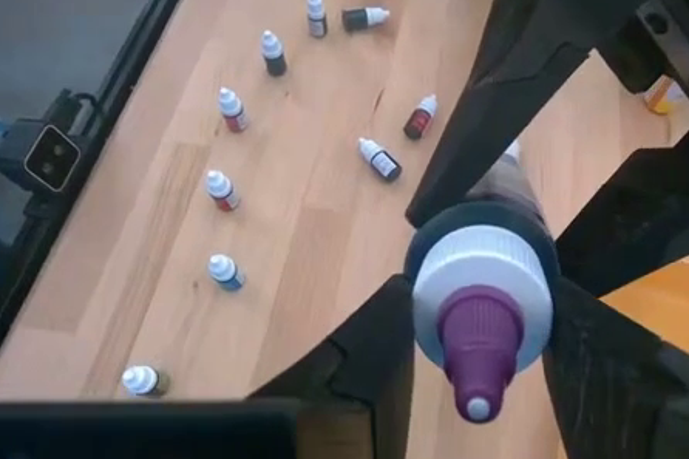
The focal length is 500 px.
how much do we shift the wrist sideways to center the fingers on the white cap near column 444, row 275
Left 0.6 cm.
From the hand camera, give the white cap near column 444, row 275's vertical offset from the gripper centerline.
Up 1.3 cm.
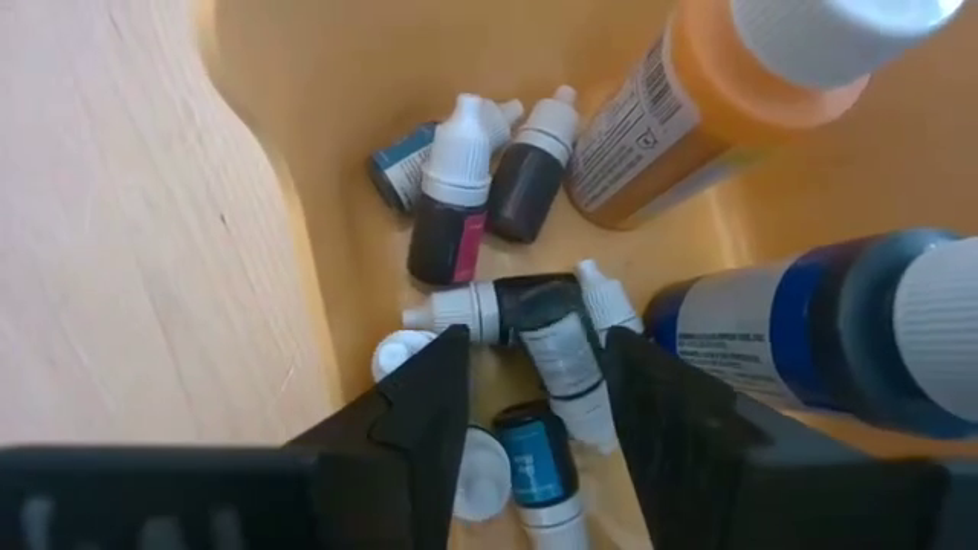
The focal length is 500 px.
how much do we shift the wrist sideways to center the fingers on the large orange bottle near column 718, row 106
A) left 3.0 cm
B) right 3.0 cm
B) right 3.0 cm
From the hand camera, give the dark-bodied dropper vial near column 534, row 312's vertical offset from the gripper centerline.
Up 0.4 cm.
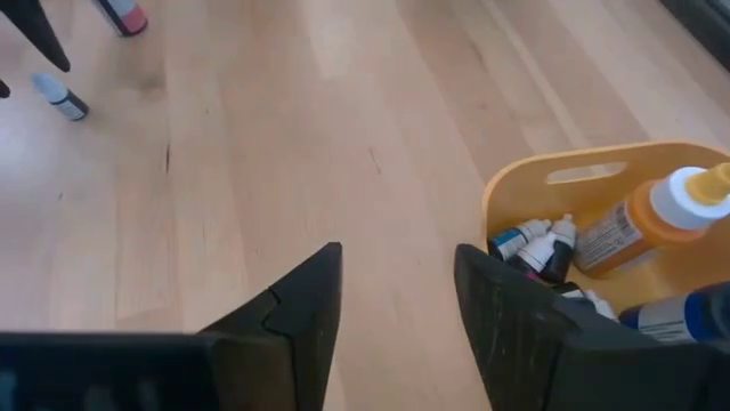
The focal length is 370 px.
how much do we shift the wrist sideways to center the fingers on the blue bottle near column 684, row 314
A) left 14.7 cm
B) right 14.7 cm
B) right 14.7 cm
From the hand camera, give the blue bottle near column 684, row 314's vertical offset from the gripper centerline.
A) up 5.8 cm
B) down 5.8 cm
B) down 5.8 cm
